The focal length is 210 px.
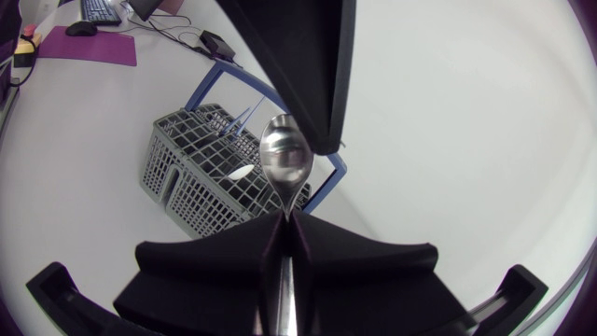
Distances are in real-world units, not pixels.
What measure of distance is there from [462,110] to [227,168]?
0.69 meters

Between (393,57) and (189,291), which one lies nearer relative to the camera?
(189,291)

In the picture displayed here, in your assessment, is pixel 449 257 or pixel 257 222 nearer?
pixel 257 222

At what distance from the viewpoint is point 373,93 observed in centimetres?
66.2

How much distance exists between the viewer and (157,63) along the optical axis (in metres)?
0.52

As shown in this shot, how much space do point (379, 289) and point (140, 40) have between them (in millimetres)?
876

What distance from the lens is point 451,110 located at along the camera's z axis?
516 millimetres

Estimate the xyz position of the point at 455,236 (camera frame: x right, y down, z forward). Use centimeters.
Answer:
(54.7, 26.2, 50.6)

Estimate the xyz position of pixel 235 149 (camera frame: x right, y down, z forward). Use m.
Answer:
(-0.074, -0.010, 0.281)

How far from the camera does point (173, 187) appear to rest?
258 millimetres

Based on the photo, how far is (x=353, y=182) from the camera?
712 mm

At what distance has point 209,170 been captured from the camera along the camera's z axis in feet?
0.76

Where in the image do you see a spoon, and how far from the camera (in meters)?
[284, 162], 0.098 meters

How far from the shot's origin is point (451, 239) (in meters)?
0.52

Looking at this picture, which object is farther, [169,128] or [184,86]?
[184,86]

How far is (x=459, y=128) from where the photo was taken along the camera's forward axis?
50.5 centimetres

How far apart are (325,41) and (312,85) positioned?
0.055ft

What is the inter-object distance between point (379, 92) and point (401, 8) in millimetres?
364
